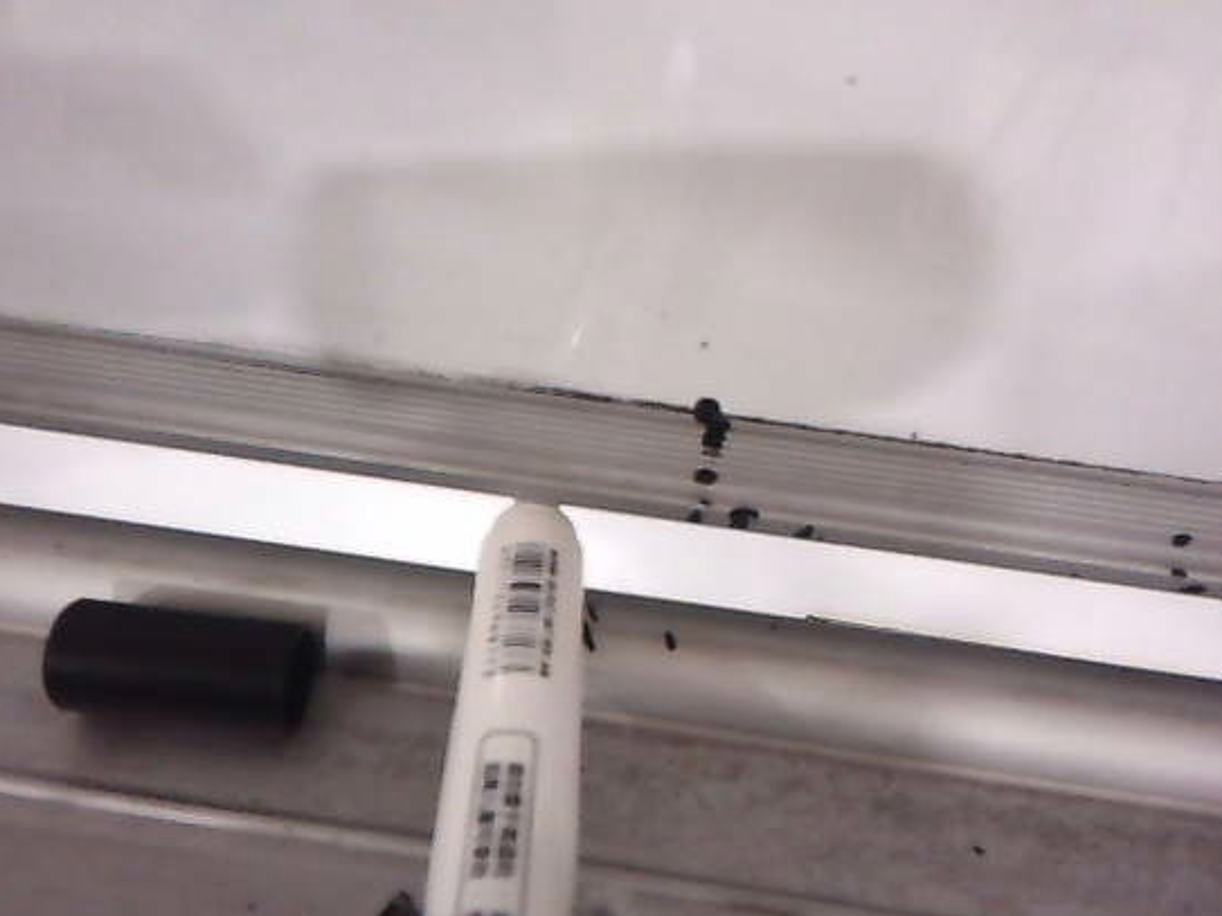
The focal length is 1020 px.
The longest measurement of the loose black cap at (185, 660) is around 4 centimeters.
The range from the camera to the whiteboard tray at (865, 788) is 14 centimeters.
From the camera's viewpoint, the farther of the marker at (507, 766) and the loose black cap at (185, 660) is the loose black cap.
